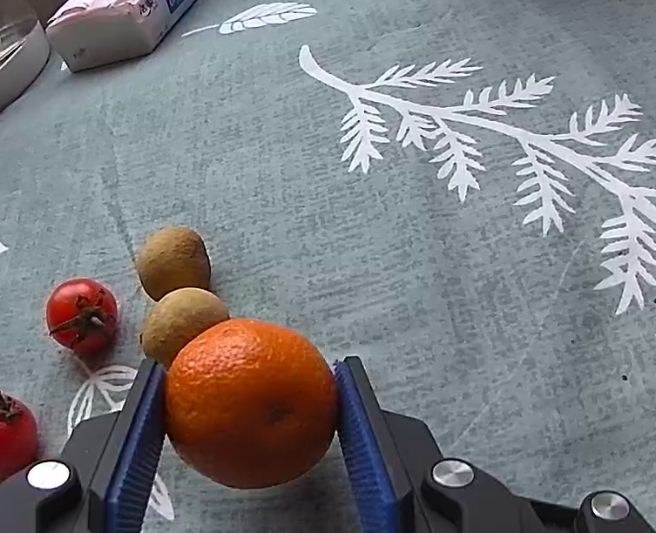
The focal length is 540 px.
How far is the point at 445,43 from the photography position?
0.24m

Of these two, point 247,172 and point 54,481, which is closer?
point 54,481

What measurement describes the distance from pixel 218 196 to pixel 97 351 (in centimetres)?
8.1

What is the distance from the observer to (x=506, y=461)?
0.12 m

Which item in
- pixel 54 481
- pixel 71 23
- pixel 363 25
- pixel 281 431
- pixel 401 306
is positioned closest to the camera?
pixel 54 481

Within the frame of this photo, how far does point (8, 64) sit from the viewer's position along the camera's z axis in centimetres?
39.1

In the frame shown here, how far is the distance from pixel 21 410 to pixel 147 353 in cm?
5.1

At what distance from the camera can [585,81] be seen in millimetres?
199

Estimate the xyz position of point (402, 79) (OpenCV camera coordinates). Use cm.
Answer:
(3.5, -8.3, 23.0)

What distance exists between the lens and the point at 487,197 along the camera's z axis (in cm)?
17.6

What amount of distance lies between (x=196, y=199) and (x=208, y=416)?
0.450ft

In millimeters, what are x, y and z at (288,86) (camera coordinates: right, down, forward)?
(-18, -89, 254)

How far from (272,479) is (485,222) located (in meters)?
0.10

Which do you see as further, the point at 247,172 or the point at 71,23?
the point at 71,23

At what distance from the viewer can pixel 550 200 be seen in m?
0.17

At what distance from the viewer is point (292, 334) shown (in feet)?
0.39

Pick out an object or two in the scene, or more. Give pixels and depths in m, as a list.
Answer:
- tabletop [515,271]: 0.155 m
- orange [252,402]: 0.104 m

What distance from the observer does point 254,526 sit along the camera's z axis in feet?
0.42
